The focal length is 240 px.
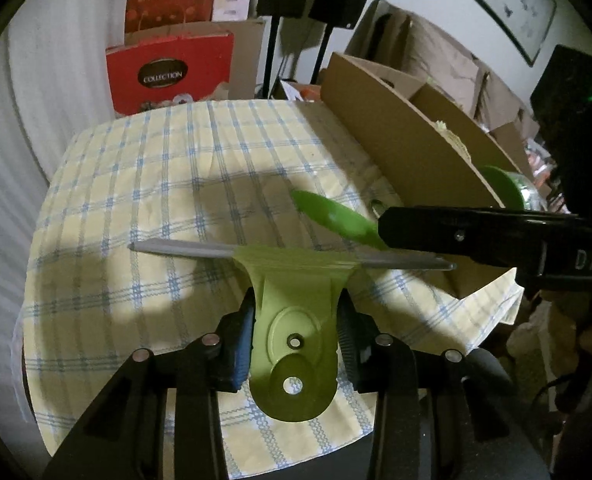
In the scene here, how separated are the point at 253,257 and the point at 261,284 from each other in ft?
0.066

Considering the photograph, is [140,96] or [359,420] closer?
[359,420]

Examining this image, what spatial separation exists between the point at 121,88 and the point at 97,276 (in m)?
0.483

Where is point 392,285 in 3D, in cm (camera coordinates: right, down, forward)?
(7.9, 3.8, 18.3)

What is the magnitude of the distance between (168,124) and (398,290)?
0.304m

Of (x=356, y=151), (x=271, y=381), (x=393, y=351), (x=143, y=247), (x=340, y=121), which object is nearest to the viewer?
(x=393, y=351)

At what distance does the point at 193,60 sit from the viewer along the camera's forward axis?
1.235 feet

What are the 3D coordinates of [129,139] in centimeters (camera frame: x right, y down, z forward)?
(-19.5, -11.6, 21.2)

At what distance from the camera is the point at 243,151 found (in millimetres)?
234

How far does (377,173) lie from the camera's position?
26.3 centimetres

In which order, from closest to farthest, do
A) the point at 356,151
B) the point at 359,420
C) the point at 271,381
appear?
the point at 271,381 < the point at 359,420 < the point at 356,151

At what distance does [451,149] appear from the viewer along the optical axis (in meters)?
0.167

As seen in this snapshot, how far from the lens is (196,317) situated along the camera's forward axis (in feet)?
0.457

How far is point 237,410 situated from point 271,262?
0.093 meters

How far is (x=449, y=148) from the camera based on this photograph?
16.9 cm

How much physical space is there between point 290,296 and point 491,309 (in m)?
0.237

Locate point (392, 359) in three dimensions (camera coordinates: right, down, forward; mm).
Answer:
(31, 39, 66)

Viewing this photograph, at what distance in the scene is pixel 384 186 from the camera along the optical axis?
25.2 centimetres

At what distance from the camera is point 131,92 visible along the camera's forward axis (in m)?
0.366

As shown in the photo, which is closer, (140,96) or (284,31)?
(140,96)

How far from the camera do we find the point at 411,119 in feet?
0.652

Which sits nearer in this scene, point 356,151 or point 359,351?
point 359,351

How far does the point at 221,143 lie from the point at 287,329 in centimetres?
21.0
